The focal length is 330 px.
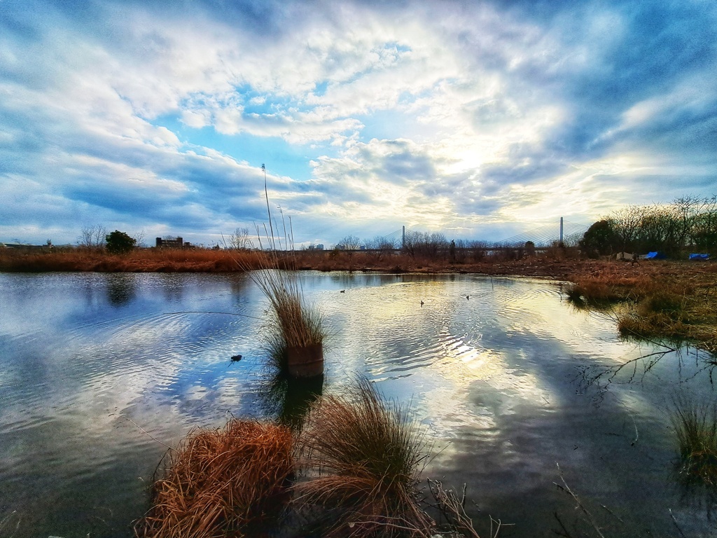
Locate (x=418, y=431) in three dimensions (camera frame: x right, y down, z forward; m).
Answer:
(0.65, 1.76, 3.60)

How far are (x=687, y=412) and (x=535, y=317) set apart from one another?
6.12 metres

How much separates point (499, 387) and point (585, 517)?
2.44 meters

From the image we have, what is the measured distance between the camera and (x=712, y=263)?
53.6 feet

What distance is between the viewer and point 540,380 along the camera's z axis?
197 inches

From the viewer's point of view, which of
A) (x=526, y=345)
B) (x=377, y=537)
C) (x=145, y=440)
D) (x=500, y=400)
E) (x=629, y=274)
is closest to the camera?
(x=377, y=537)

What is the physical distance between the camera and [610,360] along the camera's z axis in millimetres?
5832

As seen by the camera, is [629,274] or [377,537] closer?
[377,537]

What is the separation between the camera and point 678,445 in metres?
3.21

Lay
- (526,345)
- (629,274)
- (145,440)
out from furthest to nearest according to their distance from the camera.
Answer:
(629,274) > (526,345) > (145,440)

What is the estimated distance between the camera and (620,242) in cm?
2950

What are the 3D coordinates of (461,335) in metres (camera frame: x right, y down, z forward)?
(2.38, 1.53, 7.68)

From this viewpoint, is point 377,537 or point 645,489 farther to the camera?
point 645,489

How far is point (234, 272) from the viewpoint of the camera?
2320 centimetres

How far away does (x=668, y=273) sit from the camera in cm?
1387

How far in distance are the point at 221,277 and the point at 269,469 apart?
18.4 meters

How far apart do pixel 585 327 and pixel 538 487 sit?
723cm

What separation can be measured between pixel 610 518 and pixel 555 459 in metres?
0.68

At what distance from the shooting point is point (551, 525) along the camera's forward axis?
2.31m

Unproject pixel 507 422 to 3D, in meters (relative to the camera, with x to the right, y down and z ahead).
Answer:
(1.70, 1.75, 3.79)

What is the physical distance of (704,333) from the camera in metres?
6.26

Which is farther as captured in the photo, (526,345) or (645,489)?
(526,345)

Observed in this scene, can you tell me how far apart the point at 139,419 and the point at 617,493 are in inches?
190
